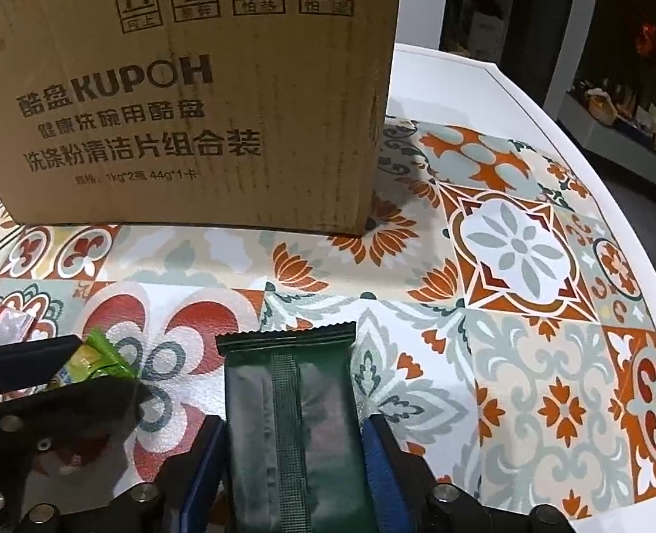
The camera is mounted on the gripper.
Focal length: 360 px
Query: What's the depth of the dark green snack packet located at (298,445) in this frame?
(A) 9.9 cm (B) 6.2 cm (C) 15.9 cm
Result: (A) 9.9 cm
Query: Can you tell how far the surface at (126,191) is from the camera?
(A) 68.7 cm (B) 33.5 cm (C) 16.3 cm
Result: (C) 16.3 cm
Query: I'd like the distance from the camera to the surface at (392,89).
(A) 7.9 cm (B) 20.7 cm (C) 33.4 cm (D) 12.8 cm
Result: (C) 33.4 cm
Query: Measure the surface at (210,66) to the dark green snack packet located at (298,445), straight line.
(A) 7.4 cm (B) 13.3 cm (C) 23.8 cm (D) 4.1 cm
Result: (B) 13.3 cm
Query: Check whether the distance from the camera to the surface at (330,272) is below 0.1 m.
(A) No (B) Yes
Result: (A) No
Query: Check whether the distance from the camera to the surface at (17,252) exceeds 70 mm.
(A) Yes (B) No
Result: (A) Yes
